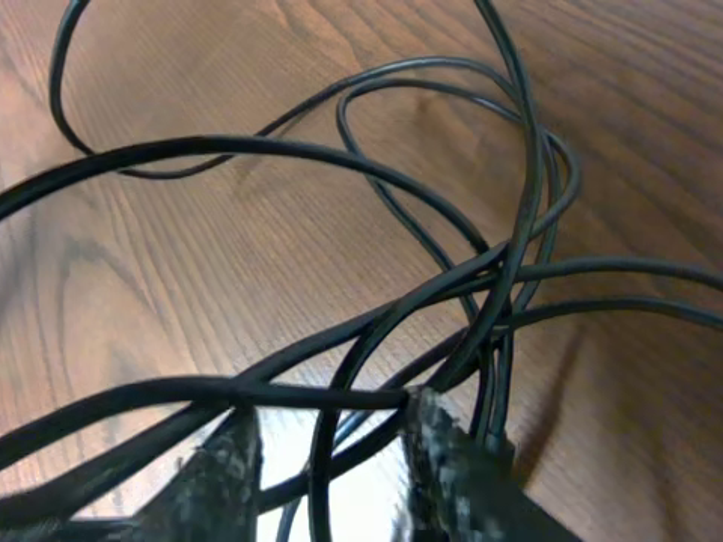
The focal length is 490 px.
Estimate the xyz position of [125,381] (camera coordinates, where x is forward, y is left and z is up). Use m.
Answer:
(0.268, 0.134, -0.063)

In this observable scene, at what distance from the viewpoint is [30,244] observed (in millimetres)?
344

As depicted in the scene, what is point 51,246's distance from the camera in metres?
0.34

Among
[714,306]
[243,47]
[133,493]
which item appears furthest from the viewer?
[243,47]

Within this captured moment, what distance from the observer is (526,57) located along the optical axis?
9.64 inches

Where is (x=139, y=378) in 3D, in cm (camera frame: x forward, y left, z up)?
(26.5, 12.5, -6.1)

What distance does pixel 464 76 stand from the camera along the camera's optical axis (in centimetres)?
25.4

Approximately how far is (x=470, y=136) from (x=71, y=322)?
0.873 feet

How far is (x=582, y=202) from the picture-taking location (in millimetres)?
211

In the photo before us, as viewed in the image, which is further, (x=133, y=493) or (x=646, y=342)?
(x=133, y=493)

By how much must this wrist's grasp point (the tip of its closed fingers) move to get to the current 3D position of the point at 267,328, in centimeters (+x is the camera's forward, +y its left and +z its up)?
(15.1, 4.0, 0.5)

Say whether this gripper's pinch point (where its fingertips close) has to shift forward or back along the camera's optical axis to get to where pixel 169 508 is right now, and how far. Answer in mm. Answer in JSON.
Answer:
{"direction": "back", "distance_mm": 33}

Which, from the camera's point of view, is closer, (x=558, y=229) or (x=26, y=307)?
(x=558, y=229)

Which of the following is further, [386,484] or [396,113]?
[396,113]

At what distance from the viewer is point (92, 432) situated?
0.26 m

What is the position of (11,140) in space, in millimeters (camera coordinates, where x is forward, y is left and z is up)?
(407, 312, 116)

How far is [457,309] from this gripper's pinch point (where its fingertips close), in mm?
130

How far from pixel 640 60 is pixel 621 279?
10.2cm

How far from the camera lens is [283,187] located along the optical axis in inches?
10.76

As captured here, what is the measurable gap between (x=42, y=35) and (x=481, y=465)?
56.8 centimetres

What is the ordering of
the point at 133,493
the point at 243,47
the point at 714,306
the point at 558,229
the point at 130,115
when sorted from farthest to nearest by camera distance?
the point at 130,115 > the point at 243,47 > the point at 133,493 > the point at 558,229 > the point at 714,306

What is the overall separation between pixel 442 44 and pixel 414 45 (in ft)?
0.05

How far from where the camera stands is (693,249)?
0.19 m

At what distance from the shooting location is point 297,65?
0.30m

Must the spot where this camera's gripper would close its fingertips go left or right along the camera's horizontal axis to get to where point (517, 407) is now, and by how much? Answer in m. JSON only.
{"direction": "right", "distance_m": 0.068}

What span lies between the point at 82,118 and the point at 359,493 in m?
0.36

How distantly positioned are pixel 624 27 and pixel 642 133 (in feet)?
0.19
